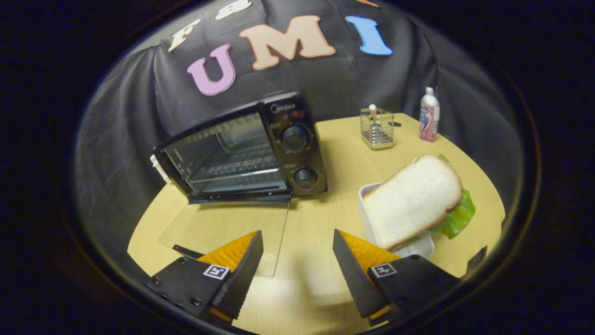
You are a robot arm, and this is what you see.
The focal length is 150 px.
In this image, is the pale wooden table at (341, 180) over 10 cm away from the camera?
yes
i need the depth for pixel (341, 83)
~59 cm
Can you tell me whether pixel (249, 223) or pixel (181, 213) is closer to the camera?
pixel (249, 223)
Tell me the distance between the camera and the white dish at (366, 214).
~19 cm
